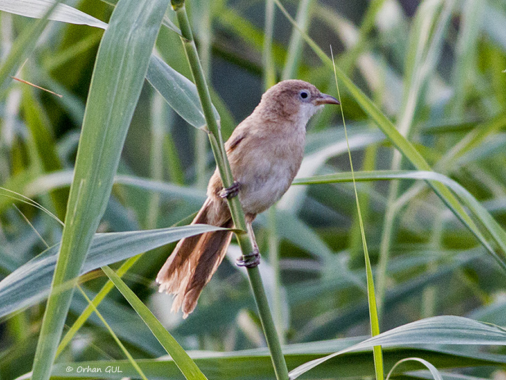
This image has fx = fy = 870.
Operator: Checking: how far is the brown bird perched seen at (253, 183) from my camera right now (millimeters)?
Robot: 503
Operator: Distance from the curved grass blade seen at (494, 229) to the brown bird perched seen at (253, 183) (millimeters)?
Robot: 145
